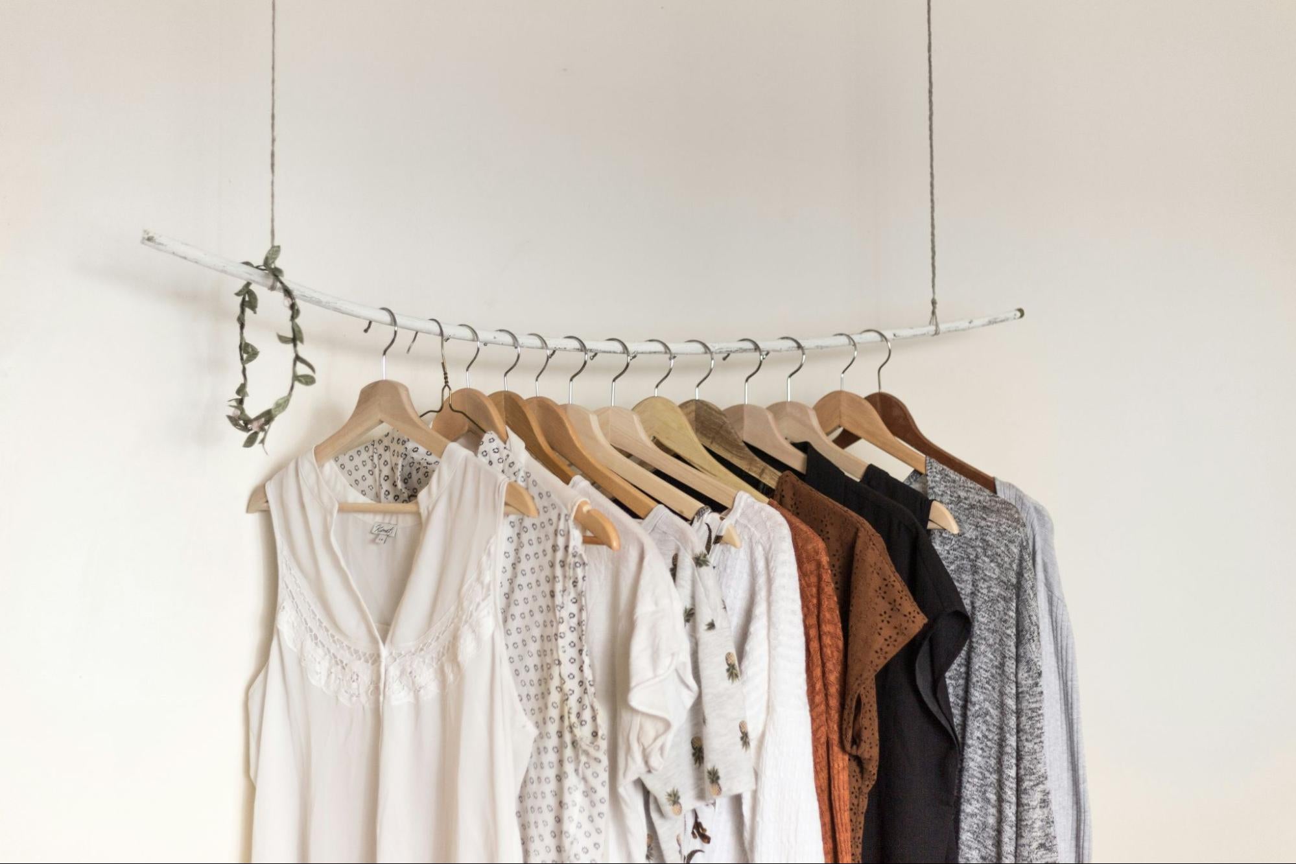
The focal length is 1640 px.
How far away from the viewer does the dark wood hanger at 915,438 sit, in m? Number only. 2.707
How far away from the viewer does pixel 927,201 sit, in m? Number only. 3.096
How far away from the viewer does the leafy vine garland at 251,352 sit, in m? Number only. 2.270
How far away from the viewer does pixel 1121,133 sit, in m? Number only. 3.023
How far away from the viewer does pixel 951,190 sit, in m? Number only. 3.081
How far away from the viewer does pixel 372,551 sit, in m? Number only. 2.433
